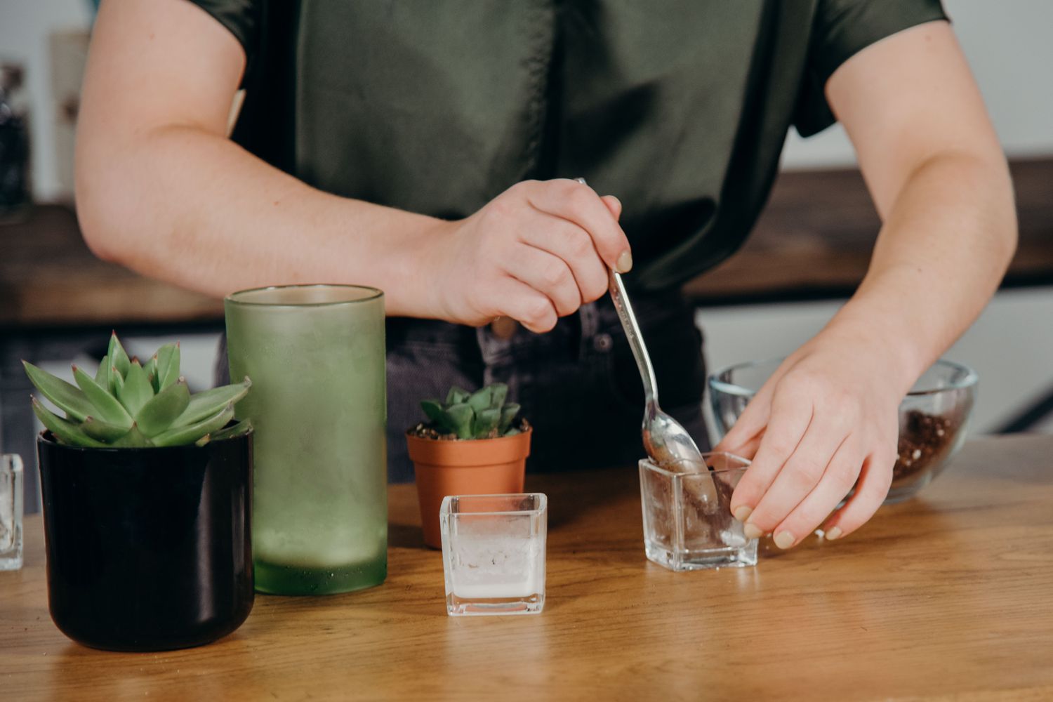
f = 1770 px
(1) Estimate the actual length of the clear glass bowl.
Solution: About 158 mm.
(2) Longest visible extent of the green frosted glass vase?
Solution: About 157 mm.
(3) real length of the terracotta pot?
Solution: About 66 mm.
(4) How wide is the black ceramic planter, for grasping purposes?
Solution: About 98 mm.
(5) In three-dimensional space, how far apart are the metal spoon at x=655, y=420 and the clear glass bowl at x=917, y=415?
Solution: About 167 mm.
